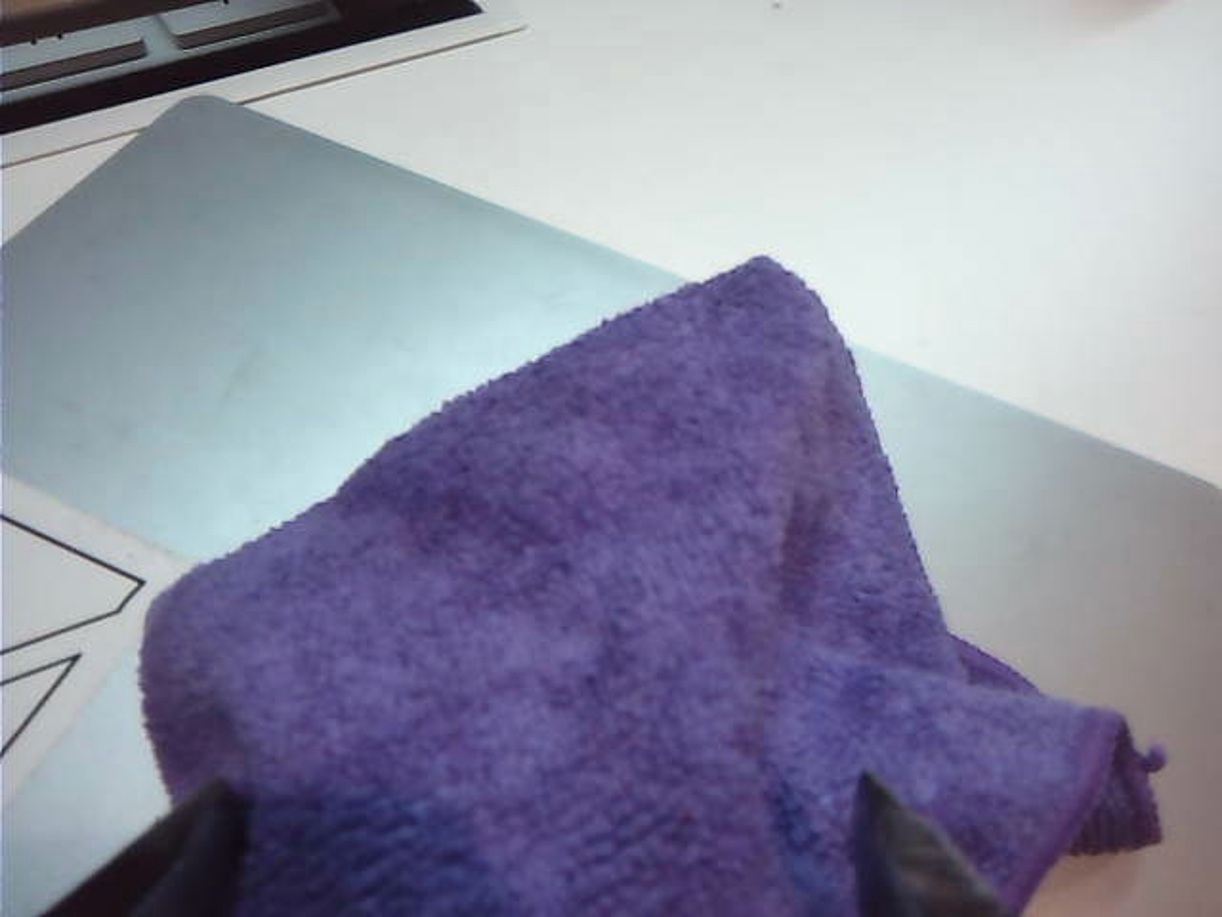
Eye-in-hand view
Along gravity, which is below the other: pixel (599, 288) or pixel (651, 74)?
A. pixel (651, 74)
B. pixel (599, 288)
A. pixel (651, 74)
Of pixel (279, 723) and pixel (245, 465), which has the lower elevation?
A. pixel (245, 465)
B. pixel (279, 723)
A. pixel (245, 465)
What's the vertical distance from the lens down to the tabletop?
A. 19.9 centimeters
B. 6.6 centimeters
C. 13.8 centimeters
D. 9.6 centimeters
A. 19.9 centimeters
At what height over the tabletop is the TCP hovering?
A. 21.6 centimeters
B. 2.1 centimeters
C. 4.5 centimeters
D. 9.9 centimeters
D. 9.9 centimeters
